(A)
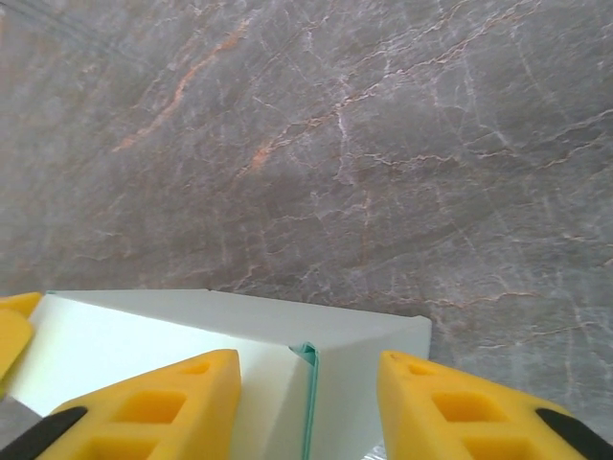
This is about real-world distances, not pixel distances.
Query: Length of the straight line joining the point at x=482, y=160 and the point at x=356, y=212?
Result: Straight line: 0.067 m.
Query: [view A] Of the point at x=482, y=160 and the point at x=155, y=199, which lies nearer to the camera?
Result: The closer one is the point at x=482, y=160.
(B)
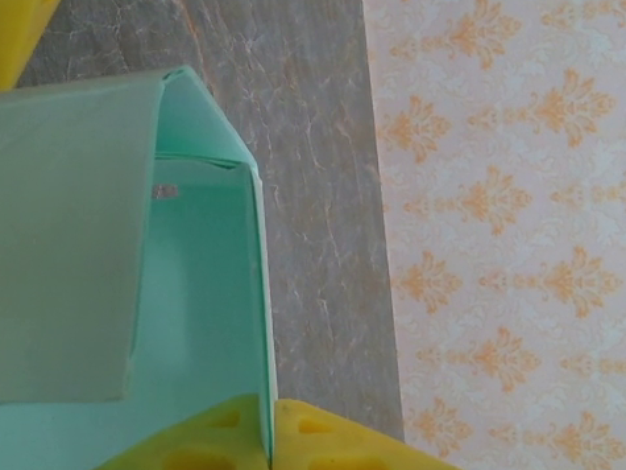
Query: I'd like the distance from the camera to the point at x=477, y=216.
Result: 0.466 m.
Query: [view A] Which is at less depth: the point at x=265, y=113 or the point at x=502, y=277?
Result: Should be the point at x=502, y=277.
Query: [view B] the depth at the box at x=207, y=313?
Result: Estimated at 0.132 m.
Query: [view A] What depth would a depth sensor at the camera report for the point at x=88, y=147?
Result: Roughly 0.379 m from the viewpoint.
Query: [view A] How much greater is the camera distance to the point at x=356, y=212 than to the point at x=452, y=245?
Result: The gap is 0.029 m.
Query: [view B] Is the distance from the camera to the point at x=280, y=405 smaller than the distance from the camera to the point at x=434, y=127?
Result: yes
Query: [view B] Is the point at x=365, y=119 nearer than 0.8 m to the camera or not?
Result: yes
